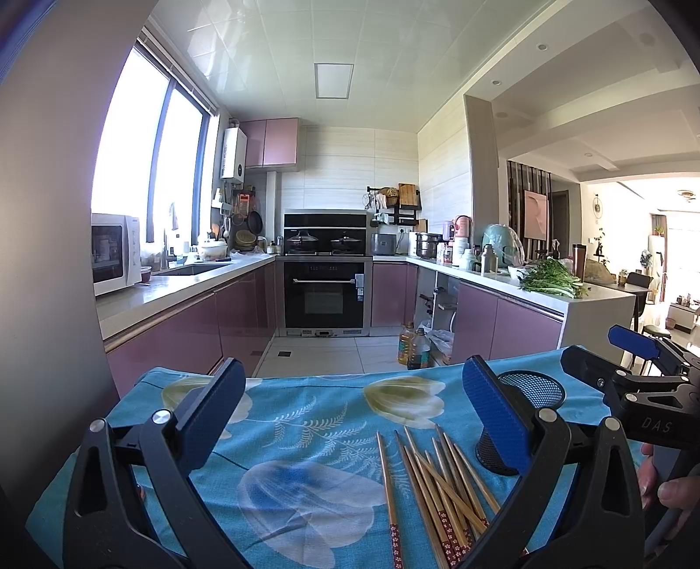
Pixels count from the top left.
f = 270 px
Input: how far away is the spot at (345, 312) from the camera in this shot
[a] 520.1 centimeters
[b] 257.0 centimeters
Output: [b]
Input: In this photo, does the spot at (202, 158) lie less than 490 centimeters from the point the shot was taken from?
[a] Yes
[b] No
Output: [a]
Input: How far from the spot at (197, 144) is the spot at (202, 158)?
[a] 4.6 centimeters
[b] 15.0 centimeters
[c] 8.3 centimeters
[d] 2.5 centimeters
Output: [b]
